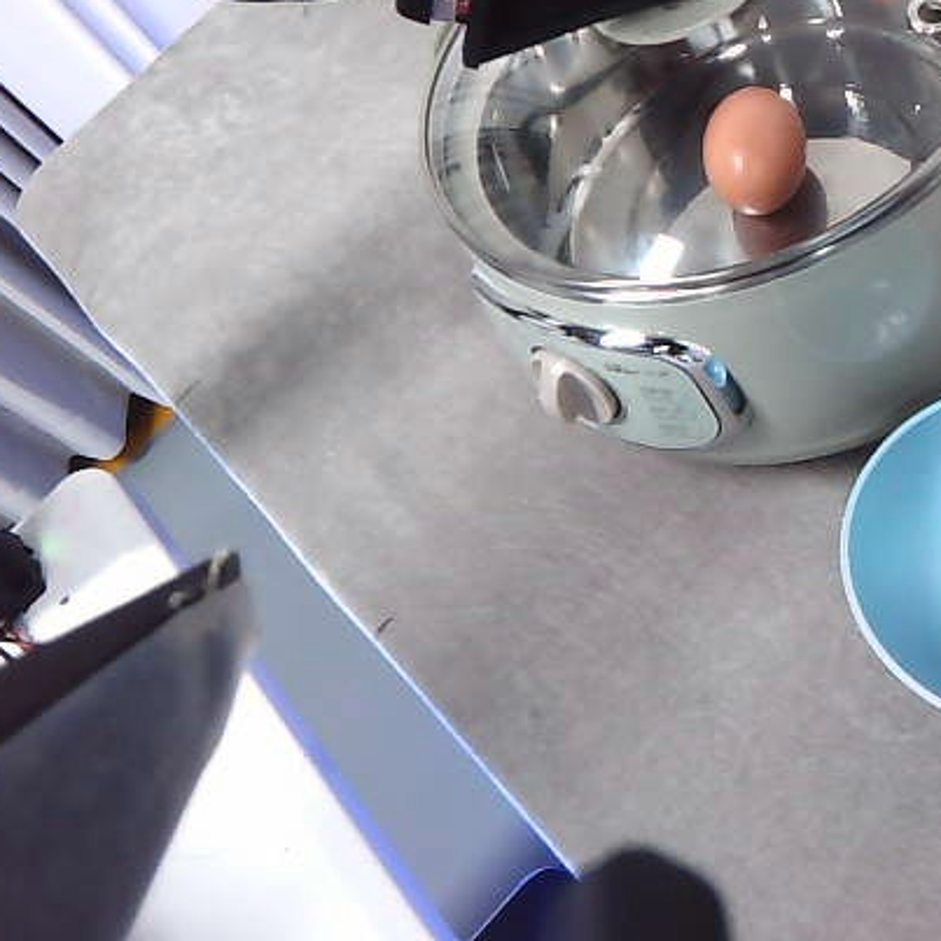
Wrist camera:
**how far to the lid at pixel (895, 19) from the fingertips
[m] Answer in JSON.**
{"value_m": 0.362}

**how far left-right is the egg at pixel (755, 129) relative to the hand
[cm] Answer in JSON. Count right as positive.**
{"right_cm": 5.4}

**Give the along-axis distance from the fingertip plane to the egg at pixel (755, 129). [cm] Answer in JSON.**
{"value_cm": 31.1}

